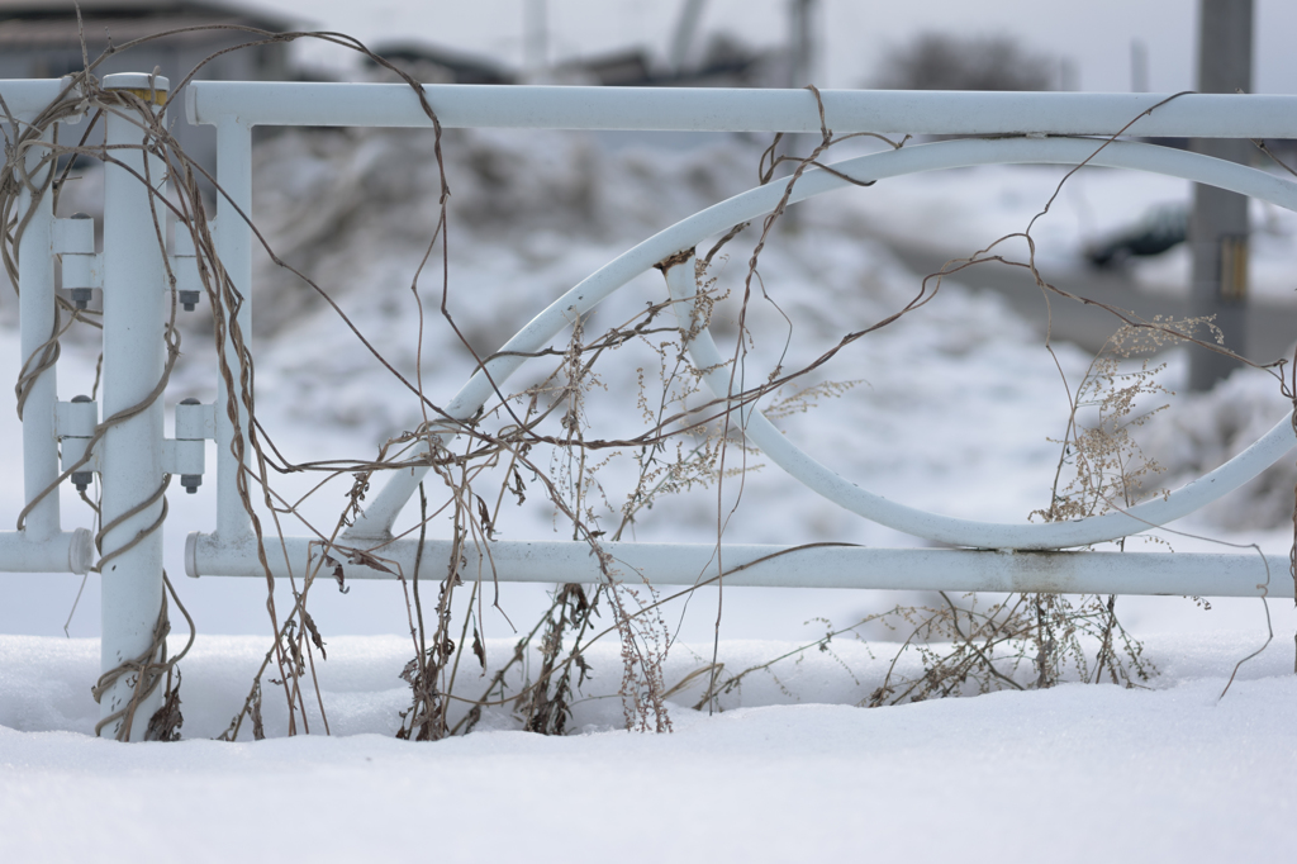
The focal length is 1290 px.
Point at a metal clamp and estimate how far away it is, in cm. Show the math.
Location: (77, 257)
Endpoints: (71, 217), (86, 307)
Size in pixels = √((86 − 71)² + (307 − 217)²) = 91 px
True size ≈ 8.9 cm
Distance = focal length × true size / size in pixels = 1290 × 8.9 / 91 = 126.2 cm
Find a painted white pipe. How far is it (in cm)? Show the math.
Location: (120, 394)
Endpoints: (131, 72), (131, 737)
Size in pixels = 737 − 72 = 665 px
True size ≈ 64.8 cm
Distance = focal length × true size / size in pixels = 1290 × 64.8 / 665 = 125.7 cm
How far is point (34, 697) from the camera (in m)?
1.279
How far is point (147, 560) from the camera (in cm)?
126.5
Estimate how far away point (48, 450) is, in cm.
127.2
